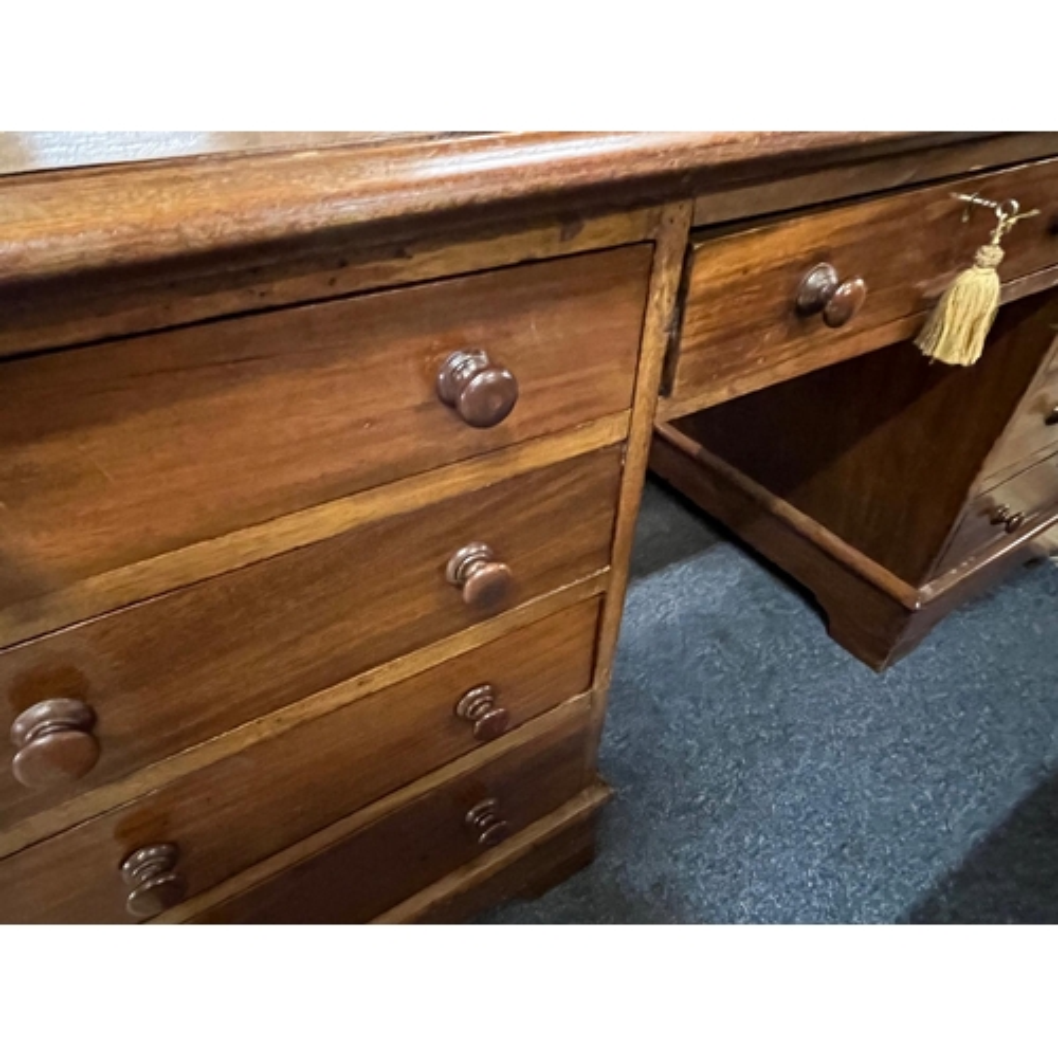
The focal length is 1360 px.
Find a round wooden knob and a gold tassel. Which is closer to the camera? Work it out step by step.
Round wooden knob: pixel (53, 743), depth ≈ 61.8 cm
Gold tassel: pixel (970, 295), depth ≈ 79.0 cm
Comparison: 61.8 < 79.0
Answer: round wooden knob
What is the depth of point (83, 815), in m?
0.672
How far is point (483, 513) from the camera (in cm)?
69.4
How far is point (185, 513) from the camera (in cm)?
60.3
